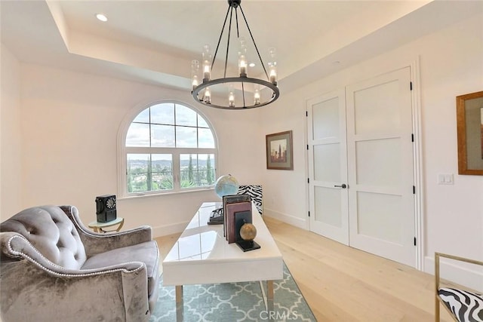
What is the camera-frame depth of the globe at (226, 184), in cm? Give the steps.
Edge pixels: (214, 186), (239, 186)
Actual size across the view ~ 24.7 cm
Size in pixels = 239 - 214 = 25 px
Focal length ~ 190 px
Depth = focal length * actual size / size in pixels = 190 * 24.7 / 25 = 187.7 cm
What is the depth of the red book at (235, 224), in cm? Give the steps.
Edge pixels: (235, 202), (235, 242)
Actual size across the view ~ 28.8 cm
Size in pixels = 242 - 202 = 40 px
Depth = focal length * actual size / size in pixels = 190 * 28.8 / 40 = 136.8 cm
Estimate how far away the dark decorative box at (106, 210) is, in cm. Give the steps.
Edge pixels: (106, 194), (106, 222)
Actual size across the view ~ 35.4 cm
Size in pixels = 222 - 194 = 28 px
Depth = focal length * actual size / size in pixels = 190 * 35.4 / 28 = 240.2 cm
